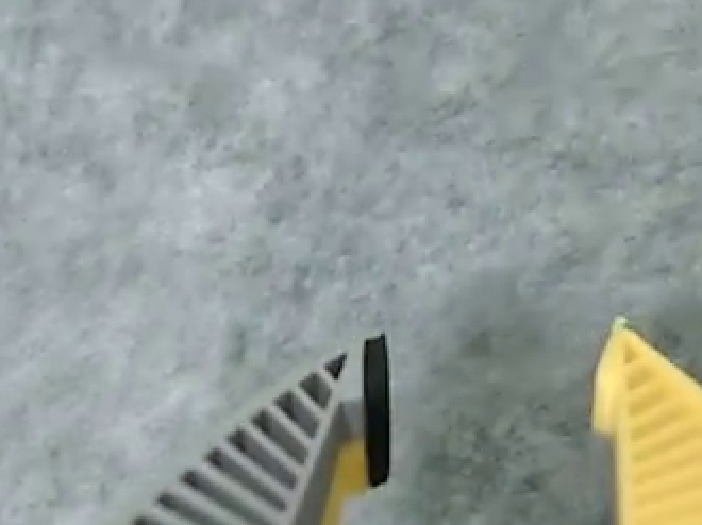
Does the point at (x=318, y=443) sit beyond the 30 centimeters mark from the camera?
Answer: no
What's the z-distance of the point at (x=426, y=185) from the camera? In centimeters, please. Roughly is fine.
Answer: 14 centimeters
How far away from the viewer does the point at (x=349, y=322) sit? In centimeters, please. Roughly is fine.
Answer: 14 centimeters
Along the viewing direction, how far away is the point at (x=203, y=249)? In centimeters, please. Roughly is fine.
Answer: 15 centimeters
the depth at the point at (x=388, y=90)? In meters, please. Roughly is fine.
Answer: 0.14 meters
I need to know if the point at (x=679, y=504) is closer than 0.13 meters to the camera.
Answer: yes
